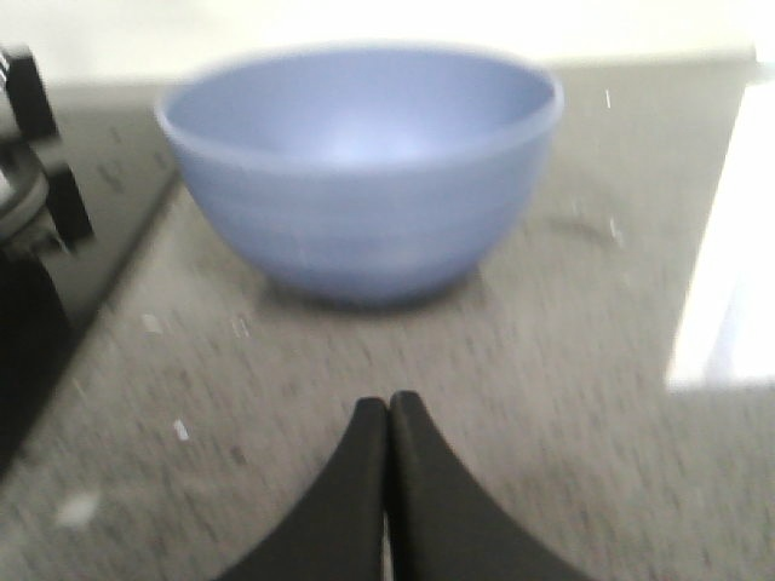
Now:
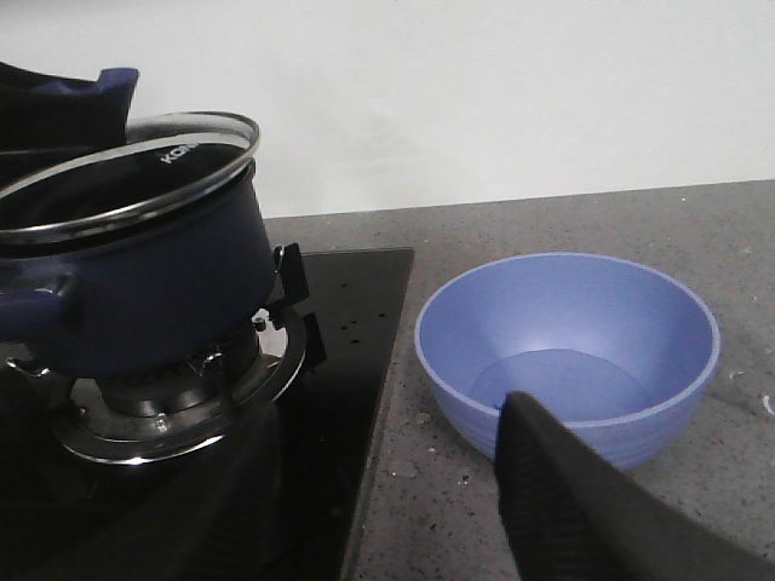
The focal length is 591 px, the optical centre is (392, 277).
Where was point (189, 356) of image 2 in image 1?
out of view
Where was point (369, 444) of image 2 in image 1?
[111, 292]
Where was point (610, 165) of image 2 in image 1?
[452, 39]
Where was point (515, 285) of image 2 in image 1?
[325, 96]
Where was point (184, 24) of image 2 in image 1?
out of view
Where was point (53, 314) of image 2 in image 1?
out of view
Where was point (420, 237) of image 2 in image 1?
hidden
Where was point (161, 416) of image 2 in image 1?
out of view
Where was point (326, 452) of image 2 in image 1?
[40, 301]
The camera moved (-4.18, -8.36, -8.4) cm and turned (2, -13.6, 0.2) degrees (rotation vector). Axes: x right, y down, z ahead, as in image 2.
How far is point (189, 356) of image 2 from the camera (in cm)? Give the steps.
Same point in image 1: out of view, so can't triangulate
Depth ≈ 35.1 cm
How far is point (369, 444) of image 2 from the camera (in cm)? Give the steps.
Same point in image 1: (111, 292)
Lens distortion: small
Without the rotation = (111, 292) rotated by (-2, 13.6, -0.2) degrees = (268, 311)
Shift in y = 311 − 444 = -133 px
Pixels from centre = 311 − 277 = 34 px
Depth = (focal length × move down − pixels from centre × move ahead) ÷ shift = (591 × (-8.36) − 34 × (-8.4)) ÷ (-133) = (-4940.76 − (-285.6)) ÷ (-133) = -4655.16 ÷ (-133) = 35.0 cm
